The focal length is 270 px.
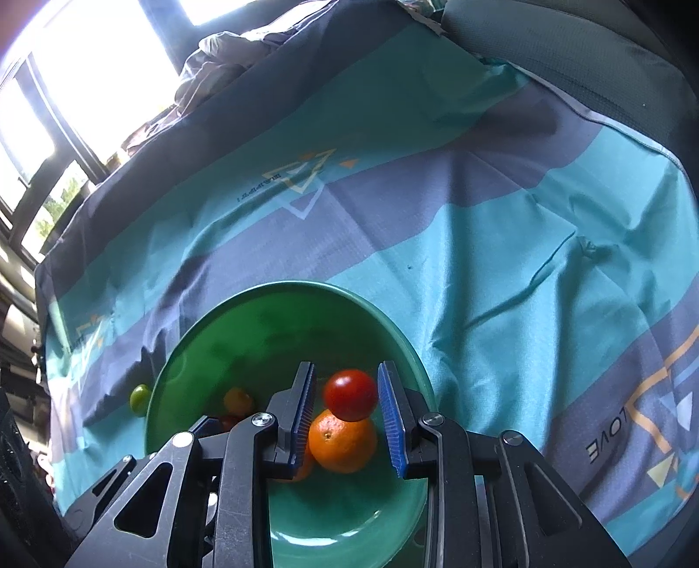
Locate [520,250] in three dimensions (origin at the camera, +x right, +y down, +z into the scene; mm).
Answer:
(176, -51, 232)

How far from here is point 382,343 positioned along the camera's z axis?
0.15 meters

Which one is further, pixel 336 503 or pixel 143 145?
pixel 143 145

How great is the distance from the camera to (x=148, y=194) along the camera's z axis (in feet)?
1.39

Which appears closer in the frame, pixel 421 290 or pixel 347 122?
pixel 421 290

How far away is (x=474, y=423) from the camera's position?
16.1cm

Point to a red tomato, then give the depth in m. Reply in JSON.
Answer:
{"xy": [350, 394], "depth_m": 0.109}

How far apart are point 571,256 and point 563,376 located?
0.12m

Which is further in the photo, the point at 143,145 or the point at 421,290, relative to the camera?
the point at 143,145

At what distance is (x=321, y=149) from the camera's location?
439mm

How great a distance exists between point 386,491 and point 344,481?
0.03 meters

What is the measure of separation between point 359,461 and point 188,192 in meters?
0.55

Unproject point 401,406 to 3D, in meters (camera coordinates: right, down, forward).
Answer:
(0.018, 0.036, 0.086)

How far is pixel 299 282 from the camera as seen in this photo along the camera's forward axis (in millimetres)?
170

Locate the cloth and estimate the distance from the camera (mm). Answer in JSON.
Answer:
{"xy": [480, 261], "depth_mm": 237}

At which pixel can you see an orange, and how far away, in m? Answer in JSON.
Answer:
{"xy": [343, 443], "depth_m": 0.143}

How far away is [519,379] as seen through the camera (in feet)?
0.55

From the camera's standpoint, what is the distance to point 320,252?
295 mm

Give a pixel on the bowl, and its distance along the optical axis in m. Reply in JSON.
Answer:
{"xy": [196, 349], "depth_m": 0.192}

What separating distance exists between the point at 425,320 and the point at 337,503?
6.25 inches

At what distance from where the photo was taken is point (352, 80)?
0.38 metres
